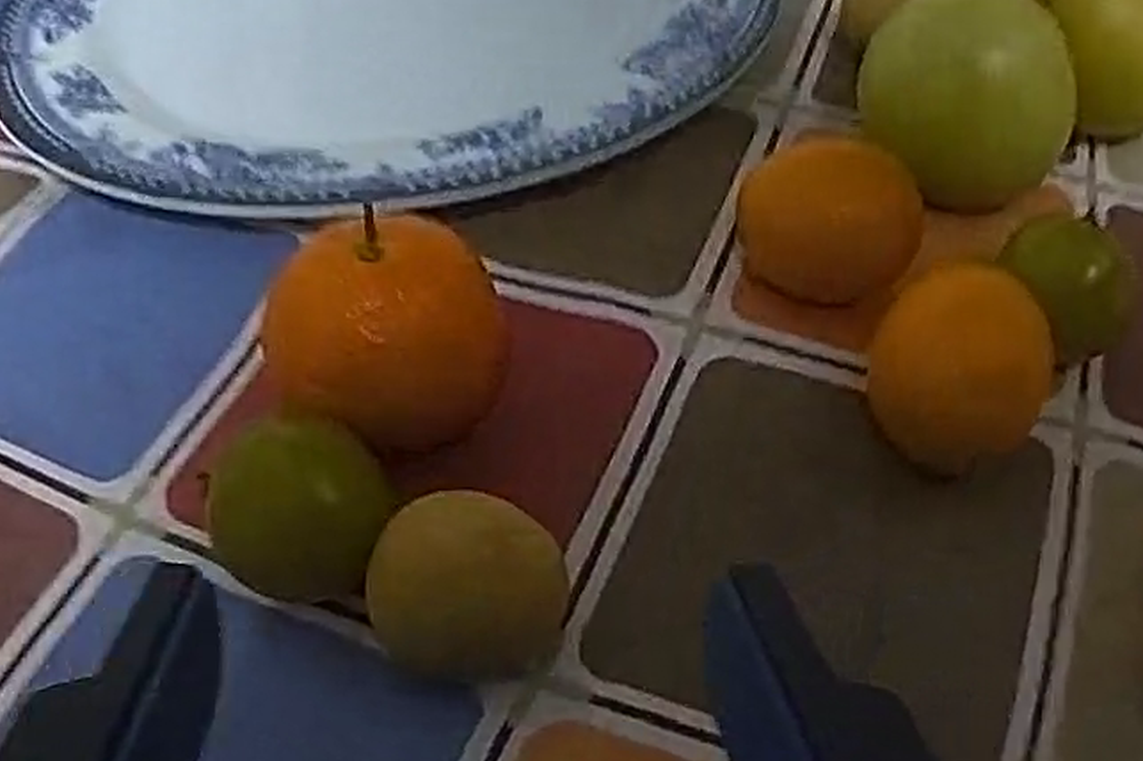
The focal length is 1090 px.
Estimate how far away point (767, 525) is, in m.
0.172
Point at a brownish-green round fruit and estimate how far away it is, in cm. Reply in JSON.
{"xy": [1129, 18], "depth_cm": 20.8}
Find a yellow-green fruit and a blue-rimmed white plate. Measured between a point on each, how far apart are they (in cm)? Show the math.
Yellow-green fruit: at (468, 589), depth ~ 14.6 cm
Blue-rimmed white plate: at (429, 11), depth ~ 28.8 cm
Difference across the image ~ 11.9 cm
Depth difference = 28.8 - 14.6 = 14.2 cm
Straight-line distance = sqrt(difference across the image**2 + depth difference**2) = sqrt(11.9**2 + 14.2**2) = 18.5 cm
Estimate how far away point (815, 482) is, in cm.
17.6
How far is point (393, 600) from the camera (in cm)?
14.7
